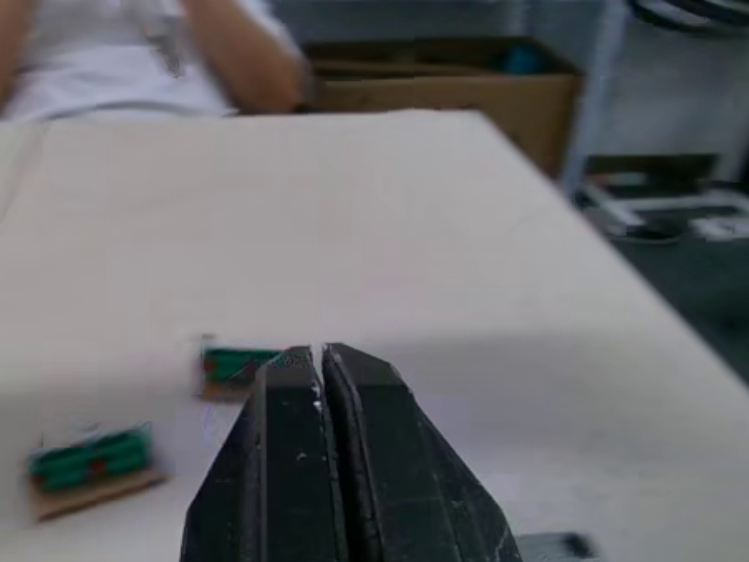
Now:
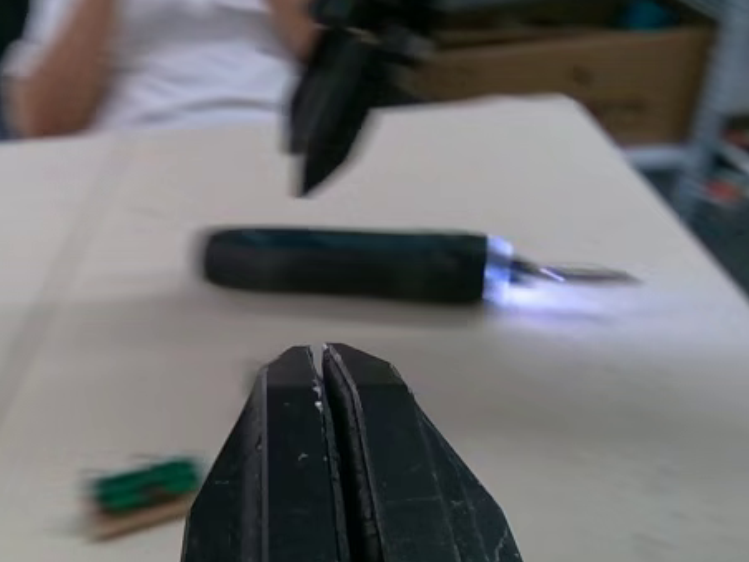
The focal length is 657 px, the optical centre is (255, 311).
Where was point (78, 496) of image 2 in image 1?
[15, 474]
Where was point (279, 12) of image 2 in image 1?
[201, 20]
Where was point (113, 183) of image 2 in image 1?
[31, 171]
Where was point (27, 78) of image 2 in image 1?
out of view
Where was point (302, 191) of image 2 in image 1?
moved
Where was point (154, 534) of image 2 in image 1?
[100, 513]
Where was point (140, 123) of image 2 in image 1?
[50, 121]
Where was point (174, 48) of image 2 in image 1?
[87, 49]
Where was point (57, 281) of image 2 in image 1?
out of view
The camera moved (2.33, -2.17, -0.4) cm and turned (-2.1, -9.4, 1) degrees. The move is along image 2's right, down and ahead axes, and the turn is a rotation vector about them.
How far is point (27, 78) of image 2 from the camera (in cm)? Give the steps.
In image 1: out of view, so can't triangulate
Depth: about 85.5 cm
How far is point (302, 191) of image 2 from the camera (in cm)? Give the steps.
In image 1: it moved, so can't triangulate
Depth: about 32.3 cm
